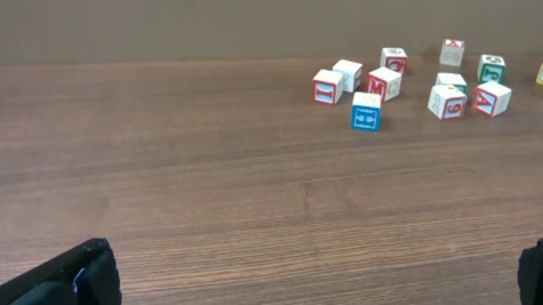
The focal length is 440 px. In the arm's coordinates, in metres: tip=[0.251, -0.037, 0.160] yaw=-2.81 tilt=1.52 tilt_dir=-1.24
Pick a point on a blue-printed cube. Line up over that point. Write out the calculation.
Blue-printed cube: at (366, 100)
Where the gripper would land: below the picture
Error right in the picture ≈ 0.052 m
Error up in the picture ≈ 0.347 m
Picture right, in the arm's axes = (cos(yaw), sin(yaw)) = (cos(-2.81), sin(-2.81)) = (-0.946, -0.326)
Picture up, in the arm's axes = (-sin(yaw), cos(yaw)) = (0.326, -0.946)
Move = error right × picture right + error up × picture up = 0.052 × (-0.946, -0.326) + 0.347 × (0.326, -0.946) = (0.064, -0.345) m
Target = tip + move = (0.251, -0.037) + (0.064, -0.345) = (0.315, -0.382) m
Length of the move = √(0.064² + (-0.345)²) = 0.351 m
Lined up to begin with (within 0.02 m)? 0.351 ≥ 0.02, so no
